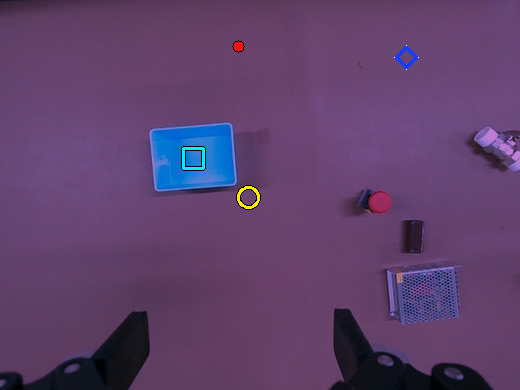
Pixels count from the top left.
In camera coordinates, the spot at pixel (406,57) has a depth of 0.600 m.
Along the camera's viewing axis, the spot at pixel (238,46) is 0.601 m out.
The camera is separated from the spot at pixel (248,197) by 0.615 m.
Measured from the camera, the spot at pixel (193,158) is 0.612 m away.
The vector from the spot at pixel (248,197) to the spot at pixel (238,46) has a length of 0.289 m.
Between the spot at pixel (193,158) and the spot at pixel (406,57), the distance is 0.453 m.
